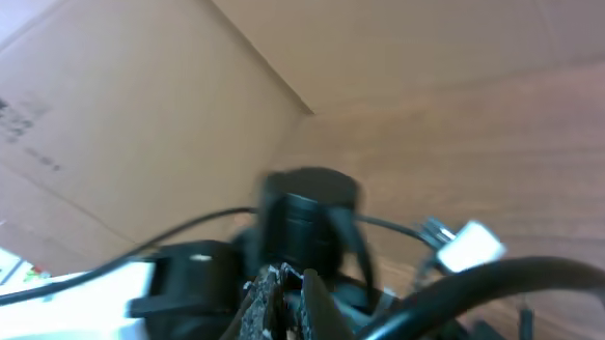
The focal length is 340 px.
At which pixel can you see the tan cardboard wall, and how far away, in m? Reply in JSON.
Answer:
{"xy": [126, 113], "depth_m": 0.842}

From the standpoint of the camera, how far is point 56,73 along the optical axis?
762 millimetres

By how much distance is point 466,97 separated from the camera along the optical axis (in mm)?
613

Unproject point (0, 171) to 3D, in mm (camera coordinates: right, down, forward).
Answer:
(-650, 3, 709)

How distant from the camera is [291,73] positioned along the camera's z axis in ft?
3.12

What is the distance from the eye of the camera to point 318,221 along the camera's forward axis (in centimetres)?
20.8

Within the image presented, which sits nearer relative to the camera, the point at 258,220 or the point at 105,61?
the point at 258,220

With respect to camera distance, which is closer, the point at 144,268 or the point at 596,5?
the point at 144,268

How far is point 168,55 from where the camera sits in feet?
2.94

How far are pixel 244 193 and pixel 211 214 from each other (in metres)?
0.12

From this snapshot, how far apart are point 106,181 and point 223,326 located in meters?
0.75

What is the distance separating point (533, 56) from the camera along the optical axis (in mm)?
522

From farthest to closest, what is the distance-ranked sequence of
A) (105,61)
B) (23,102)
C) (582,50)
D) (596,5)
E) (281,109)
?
(281,109), (105,61), (23,102), (582,50), (596,5)

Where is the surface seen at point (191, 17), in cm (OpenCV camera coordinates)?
(-31.1, -42.9, 92.4)

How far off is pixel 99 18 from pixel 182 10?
20.9 centimetres

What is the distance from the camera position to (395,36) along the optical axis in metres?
0.64

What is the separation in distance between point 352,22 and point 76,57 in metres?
0.65

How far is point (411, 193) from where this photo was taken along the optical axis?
0.56m
